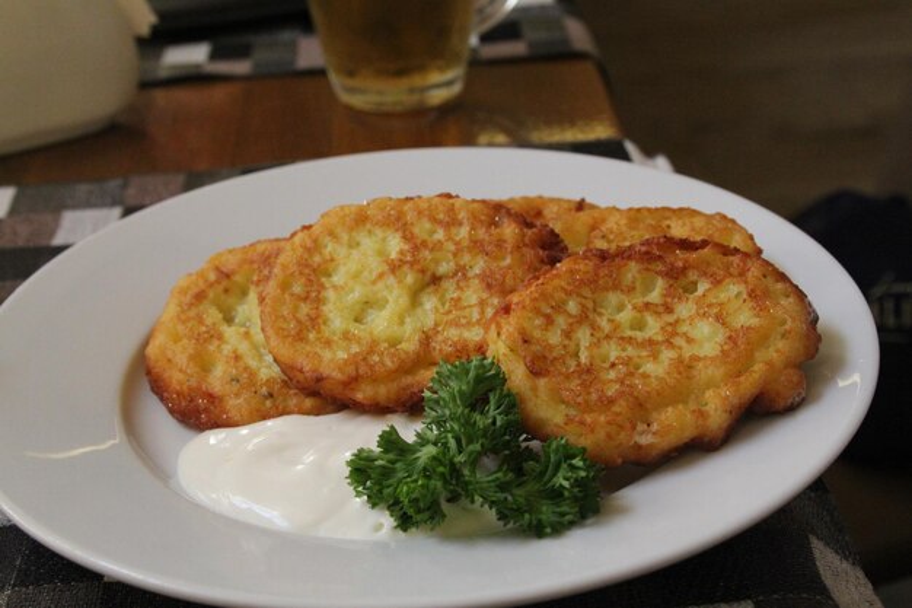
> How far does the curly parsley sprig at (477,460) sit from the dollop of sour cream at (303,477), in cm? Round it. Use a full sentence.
The direct distance between the dollop of sour cream at (303,477) and the curly parsley sprig at (477,460) works out to 5 cm.
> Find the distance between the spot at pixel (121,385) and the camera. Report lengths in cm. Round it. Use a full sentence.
The z-distance from the camera to the spot at pixel (121,385) is 51 cm.
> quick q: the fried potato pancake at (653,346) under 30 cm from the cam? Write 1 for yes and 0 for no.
0
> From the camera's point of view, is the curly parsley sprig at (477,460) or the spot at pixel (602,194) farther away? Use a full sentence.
Ranking the spot at pixel (602,194) and the curly parsley sprig at (477,460) by depth, the farther comes out as the spot at pixel (602,194).
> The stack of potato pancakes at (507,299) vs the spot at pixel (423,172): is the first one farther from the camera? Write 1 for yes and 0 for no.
0
